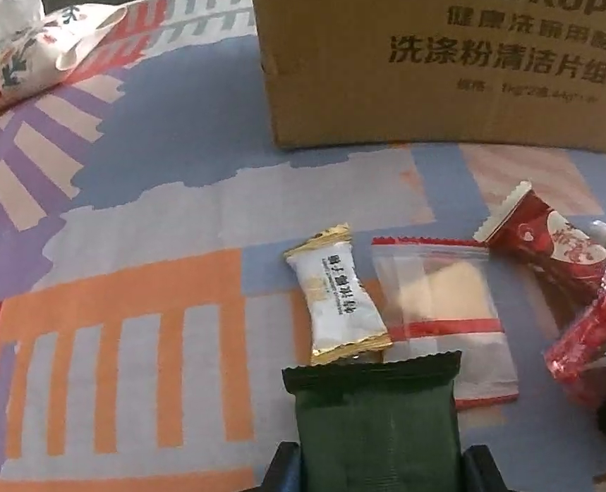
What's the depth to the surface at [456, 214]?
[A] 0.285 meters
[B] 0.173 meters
B
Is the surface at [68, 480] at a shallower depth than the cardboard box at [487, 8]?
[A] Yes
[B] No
A
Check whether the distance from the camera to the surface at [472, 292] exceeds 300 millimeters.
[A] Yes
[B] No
B
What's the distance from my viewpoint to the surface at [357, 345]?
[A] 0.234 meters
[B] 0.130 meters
B
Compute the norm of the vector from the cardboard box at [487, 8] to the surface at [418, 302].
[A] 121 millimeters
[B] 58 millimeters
A
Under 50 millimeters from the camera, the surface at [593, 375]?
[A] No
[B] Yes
A
